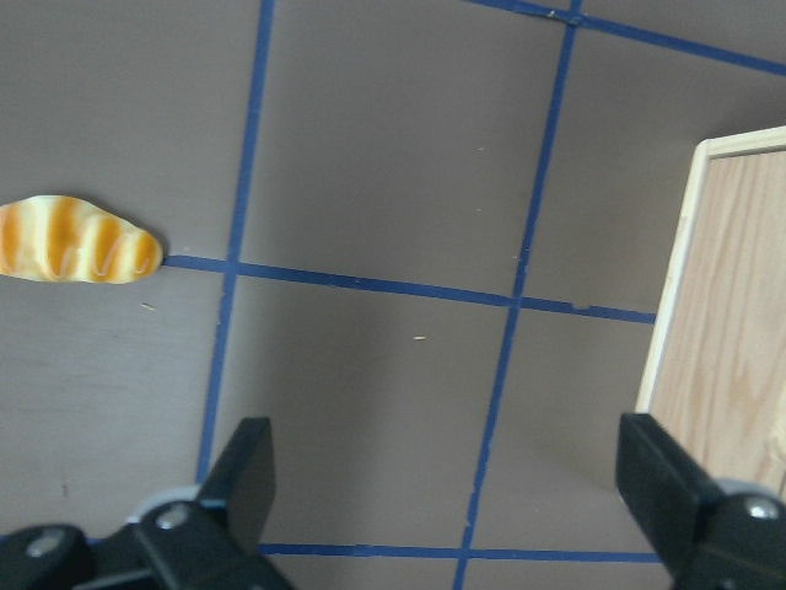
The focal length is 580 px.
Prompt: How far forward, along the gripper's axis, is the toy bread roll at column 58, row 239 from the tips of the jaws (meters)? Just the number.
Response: 0.236

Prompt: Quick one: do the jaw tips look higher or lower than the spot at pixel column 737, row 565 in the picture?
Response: higher

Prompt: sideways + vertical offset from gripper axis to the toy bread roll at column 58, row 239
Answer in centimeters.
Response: left by 25.1 and up by 2.7

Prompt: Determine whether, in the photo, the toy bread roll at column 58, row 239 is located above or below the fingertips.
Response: above

